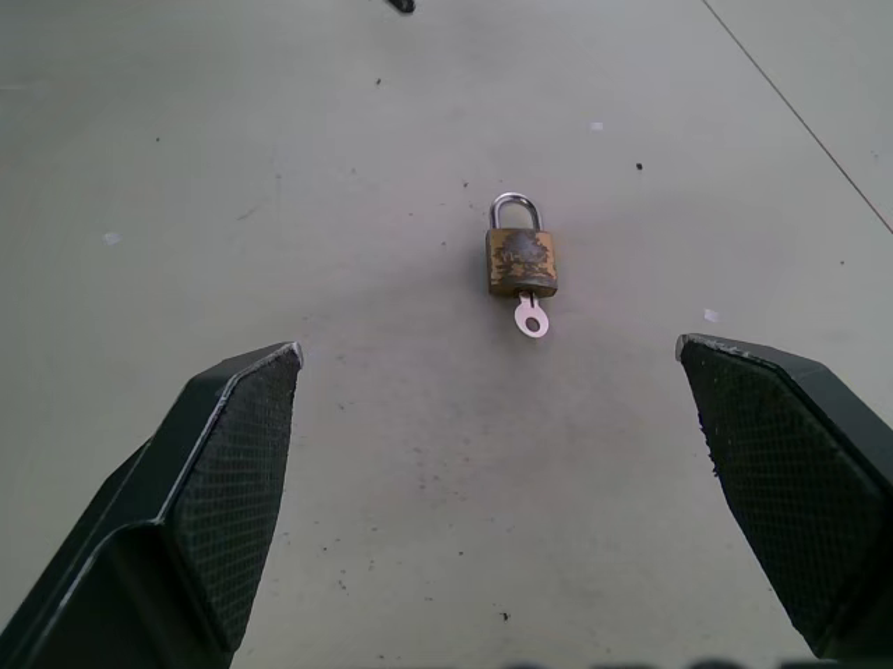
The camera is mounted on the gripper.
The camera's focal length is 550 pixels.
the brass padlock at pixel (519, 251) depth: 197 mm
